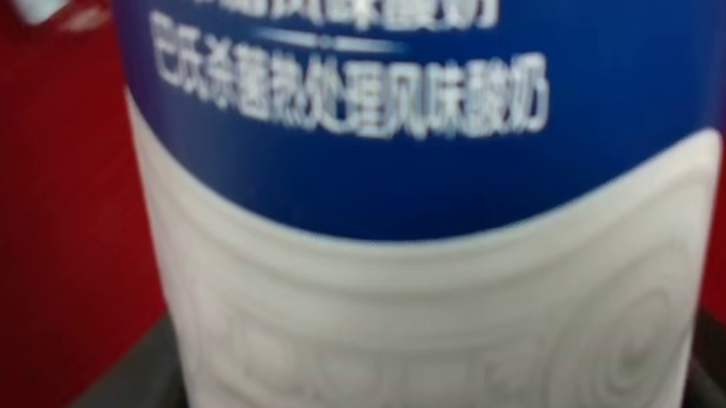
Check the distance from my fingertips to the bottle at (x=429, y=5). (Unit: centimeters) The bottle at (x=429, y=5) is 7.4 cm away.
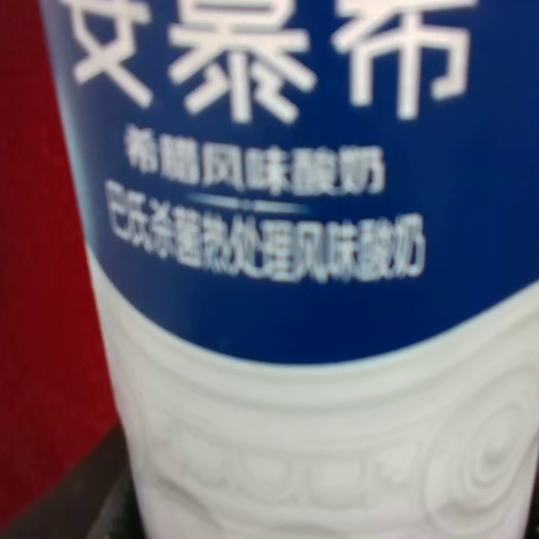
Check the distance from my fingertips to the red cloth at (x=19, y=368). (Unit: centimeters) The red cloth at (x=19, y=368) is 30.7 cm away.
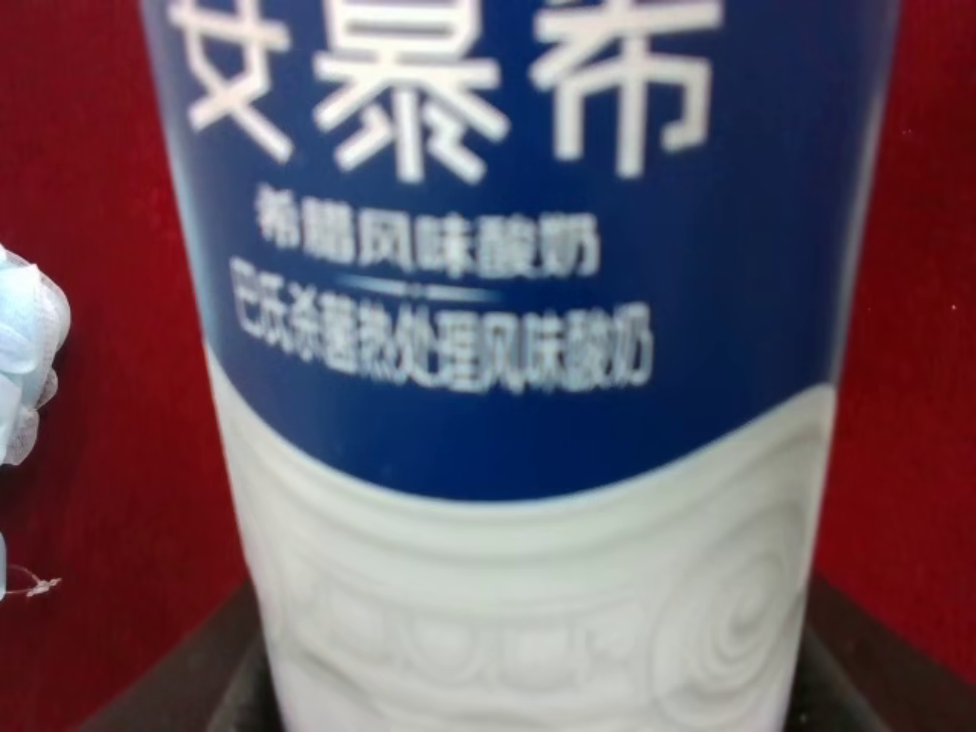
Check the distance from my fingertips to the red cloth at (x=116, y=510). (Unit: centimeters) The red cloth at (x=116, y=510) is 30.8 cm away.
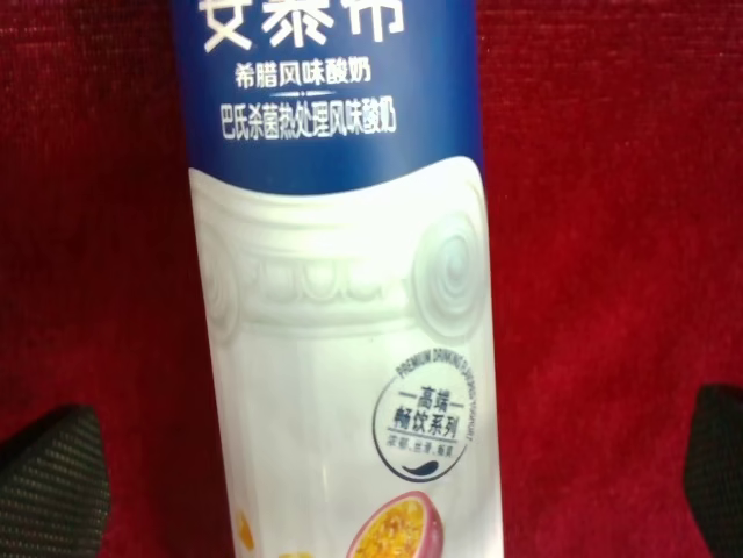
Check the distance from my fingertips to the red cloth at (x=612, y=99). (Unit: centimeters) The red cloth at (x=612, y=99) is 8.4 cm away.
